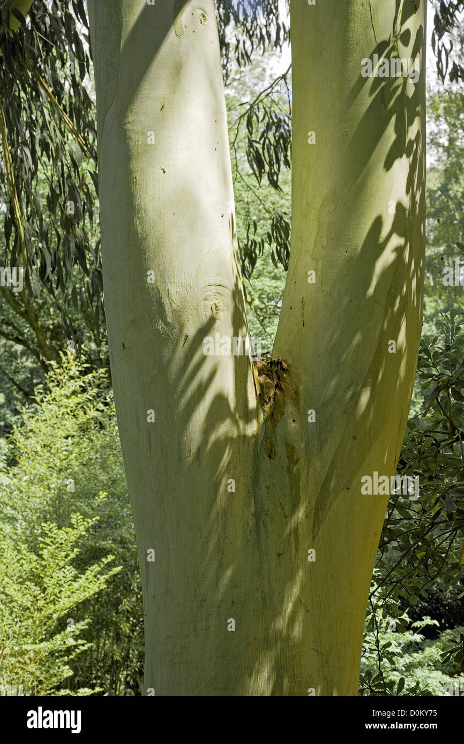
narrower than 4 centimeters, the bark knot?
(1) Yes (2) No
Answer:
2
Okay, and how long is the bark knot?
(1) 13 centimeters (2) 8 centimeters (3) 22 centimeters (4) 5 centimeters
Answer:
3
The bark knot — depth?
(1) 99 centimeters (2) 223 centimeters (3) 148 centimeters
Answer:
2
